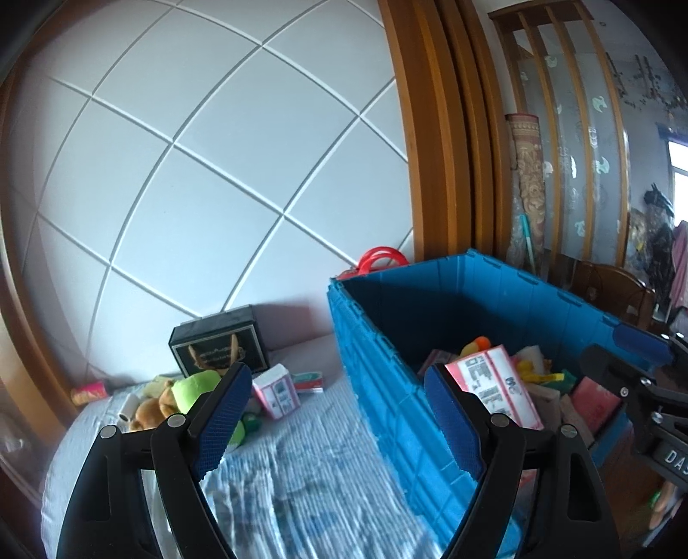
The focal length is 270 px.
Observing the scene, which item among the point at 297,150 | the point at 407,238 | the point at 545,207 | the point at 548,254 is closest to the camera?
the point at 297,150

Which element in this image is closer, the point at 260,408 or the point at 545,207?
the point at 260,408

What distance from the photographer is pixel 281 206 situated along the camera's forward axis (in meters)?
0.77

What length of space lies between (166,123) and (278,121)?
35.1cm

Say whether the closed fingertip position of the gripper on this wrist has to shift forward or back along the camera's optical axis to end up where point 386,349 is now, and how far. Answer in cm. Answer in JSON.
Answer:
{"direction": "forward", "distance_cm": 20.1}

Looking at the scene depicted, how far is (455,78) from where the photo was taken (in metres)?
0.64

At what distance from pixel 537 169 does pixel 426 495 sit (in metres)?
1.34

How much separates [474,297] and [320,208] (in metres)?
0.53

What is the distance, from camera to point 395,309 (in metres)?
0.65

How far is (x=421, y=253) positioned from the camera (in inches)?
35.11

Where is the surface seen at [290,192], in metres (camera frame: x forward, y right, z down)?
(0.760, -0.148, -0.308)

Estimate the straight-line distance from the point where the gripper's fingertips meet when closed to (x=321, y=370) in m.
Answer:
0.66

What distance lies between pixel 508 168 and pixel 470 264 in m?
0.61

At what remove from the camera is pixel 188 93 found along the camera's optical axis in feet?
1.72

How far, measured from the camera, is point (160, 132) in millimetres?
539

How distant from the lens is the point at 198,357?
678mm

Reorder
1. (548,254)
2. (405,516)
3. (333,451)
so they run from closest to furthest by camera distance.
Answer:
(405,516) → (333,451) → (548,254)

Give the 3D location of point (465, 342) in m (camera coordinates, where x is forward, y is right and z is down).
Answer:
(0.705, 0.367, 0.142)

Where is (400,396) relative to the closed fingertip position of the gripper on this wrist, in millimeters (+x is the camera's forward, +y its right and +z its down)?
(145, 68, 80)

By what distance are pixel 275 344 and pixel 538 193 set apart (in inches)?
53.16

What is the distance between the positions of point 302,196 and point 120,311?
72.5 cm

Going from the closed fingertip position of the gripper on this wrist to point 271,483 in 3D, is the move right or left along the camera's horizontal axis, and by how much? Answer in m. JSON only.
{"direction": "left", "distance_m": 0.139}

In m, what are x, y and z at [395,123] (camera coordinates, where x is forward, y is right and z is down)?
(0.787, 0.200, -0.606)

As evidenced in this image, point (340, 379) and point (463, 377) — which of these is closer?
point (463, 377)

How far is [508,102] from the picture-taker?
36.86 inches

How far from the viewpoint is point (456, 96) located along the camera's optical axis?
2.172 feet

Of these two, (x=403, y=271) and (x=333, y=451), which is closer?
(x=333, y=451)
